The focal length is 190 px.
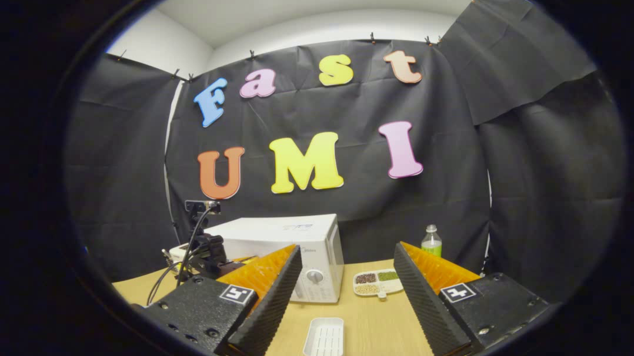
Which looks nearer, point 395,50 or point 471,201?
point 471,201

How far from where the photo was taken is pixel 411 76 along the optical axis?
2.656 feet

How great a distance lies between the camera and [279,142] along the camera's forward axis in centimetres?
92.4

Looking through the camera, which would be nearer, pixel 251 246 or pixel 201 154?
pixel 251 246

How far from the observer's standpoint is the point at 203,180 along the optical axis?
94.5 centimetres

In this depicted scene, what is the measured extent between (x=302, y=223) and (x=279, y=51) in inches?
46.94

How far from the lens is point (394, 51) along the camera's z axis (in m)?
0.843

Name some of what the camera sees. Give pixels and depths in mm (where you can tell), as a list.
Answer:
- slotted white tray (325, 339)
- microwave (291, 238): 444 mm

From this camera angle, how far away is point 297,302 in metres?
0.447

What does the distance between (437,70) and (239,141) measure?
4.064ft

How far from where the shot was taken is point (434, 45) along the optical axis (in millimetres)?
783

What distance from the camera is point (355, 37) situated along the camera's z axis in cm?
94.6

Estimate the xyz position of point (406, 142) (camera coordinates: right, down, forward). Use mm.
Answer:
(419, -190, 798)

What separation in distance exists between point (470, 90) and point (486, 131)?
0.282m

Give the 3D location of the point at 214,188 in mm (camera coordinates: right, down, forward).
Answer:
(-568, 71, 927)

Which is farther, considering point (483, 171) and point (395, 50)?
point (395, 50)

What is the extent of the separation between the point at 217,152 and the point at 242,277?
3.346ft

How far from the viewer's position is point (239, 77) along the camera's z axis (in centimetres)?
98.3
